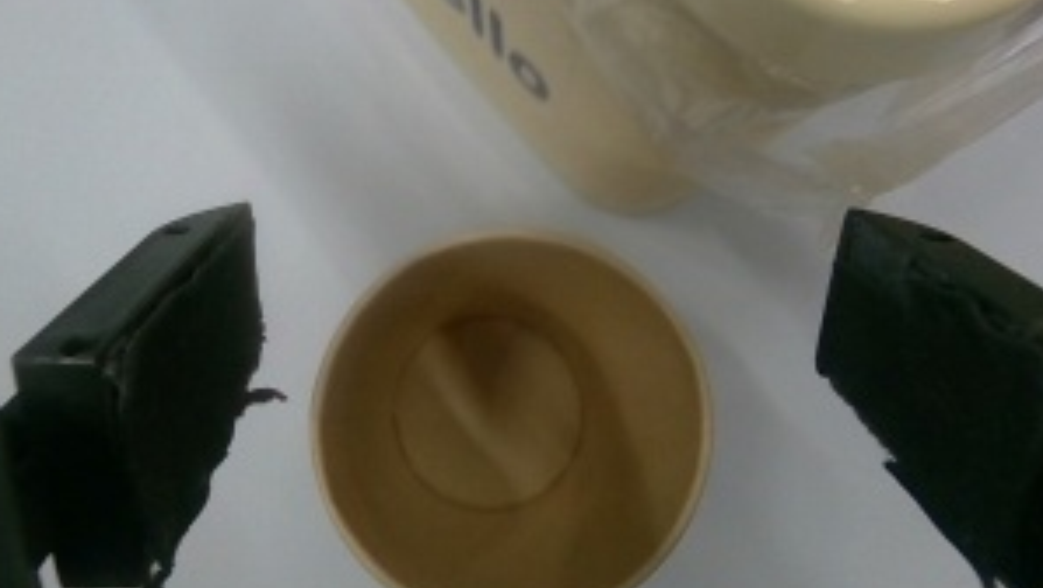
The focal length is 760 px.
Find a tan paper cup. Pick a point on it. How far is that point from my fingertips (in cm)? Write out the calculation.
Where the fingertips would meet: pixel (524, 260), depth ≈ 11.2 cm
Tan paper cup: pixel (512, 404), depth ≈ 21.9 cm
Forward = object depth - fingertip depth = 21.9 - 11.2 = 10.7 cm
Right of the fingertips ≈ 0.5 cm
Down from the fingertips ≈ 4.8 cm
Straight-line distance = √(forward² + right² + down²) = √(10.7² + 0.5² + 4.8²) = 11.7 cm
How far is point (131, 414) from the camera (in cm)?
6.7
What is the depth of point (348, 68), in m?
0.24
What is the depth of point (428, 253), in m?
0.15
